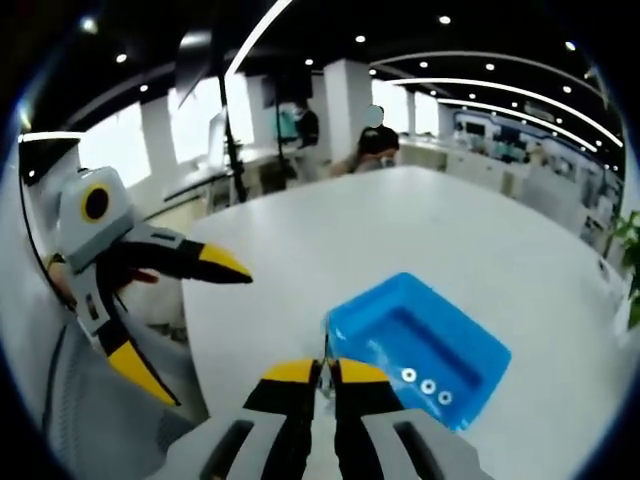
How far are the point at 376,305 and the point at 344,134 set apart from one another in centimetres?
384.1

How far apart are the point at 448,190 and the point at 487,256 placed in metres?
0.456

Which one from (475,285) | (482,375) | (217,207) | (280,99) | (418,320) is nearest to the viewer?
(482,375)

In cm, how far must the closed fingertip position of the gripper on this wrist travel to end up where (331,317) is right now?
7.7

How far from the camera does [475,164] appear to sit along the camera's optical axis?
5.769ft

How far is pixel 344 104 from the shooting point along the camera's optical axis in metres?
2.995

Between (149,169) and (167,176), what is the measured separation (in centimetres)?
42.9

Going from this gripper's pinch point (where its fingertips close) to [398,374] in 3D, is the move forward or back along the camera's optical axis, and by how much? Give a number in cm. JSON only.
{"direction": "forward", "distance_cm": 6.2}

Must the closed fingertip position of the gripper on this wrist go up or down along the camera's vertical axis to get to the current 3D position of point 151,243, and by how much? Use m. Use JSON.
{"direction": "up", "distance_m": 0.071}

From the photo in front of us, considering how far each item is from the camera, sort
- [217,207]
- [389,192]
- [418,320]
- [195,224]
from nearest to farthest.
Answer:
[418,320] < [195,224] < [389,192] < [217,207]

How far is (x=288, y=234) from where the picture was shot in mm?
458

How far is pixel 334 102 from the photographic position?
312.3 centimetres

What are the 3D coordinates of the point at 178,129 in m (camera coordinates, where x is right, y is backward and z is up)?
(-2.534, -2.584, 2.209)

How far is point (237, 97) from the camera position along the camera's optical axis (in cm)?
281.0

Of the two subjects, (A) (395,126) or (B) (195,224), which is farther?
(A) (395,126)

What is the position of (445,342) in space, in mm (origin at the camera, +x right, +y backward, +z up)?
(142, -201, -101)

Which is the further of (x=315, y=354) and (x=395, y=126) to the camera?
(x=395, y=126)

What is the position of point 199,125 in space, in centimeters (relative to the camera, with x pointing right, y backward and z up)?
(-216.0, -273.3, 227.5)

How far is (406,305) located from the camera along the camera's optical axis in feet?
0.824

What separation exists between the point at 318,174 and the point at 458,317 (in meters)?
2.209

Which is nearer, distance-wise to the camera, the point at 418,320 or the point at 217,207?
the point at 418,320

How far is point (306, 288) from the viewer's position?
31.3 centimetres

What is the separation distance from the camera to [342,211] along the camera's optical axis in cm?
54.2

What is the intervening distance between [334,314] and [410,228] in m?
0.327

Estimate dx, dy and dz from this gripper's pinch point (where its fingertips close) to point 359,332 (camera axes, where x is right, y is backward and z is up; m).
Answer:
(0.040, -0.112, -0.030)

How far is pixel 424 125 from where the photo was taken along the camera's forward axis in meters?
4.377

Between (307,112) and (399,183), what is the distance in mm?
1788
